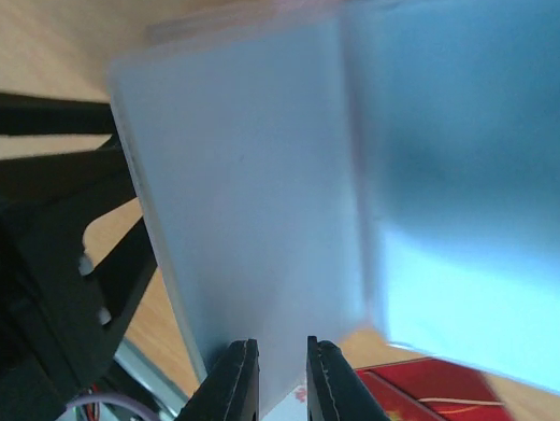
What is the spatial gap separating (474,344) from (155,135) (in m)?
0.100

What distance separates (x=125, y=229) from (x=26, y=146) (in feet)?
0.271

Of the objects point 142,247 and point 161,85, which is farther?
point 142,247

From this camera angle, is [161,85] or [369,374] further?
[369,374]

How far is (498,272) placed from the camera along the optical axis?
10.2 centimetres

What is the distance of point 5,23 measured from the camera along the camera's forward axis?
0.661 feet

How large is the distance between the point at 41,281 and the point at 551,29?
0.109 metres

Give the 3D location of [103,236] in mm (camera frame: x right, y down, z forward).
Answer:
(-102, 15, 244)

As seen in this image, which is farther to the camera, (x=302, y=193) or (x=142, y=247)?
(x=142, y=247)

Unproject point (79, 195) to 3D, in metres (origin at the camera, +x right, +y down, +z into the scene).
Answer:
(-0.043, -0.003, 0.089)

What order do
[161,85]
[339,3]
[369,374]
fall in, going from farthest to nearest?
[369,374], [339,3], [161,85]

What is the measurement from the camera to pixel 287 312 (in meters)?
0.114

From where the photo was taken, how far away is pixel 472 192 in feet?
0.319

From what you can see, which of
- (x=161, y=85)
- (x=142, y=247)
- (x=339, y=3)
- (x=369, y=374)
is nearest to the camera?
(x=161, y=85)

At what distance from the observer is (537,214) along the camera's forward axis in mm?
90

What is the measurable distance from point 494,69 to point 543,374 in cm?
7.9

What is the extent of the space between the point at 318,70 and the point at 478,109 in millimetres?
37

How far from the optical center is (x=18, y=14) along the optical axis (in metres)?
0.191

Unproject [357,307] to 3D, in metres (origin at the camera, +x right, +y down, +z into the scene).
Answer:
(0.026, 0.032, 0.140)

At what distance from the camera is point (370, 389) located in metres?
0.163

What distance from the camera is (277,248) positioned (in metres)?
0.106

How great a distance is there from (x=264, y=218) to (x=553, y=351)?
7.8cm

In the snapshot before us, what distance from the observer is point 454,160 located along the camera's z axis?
97 millimetres
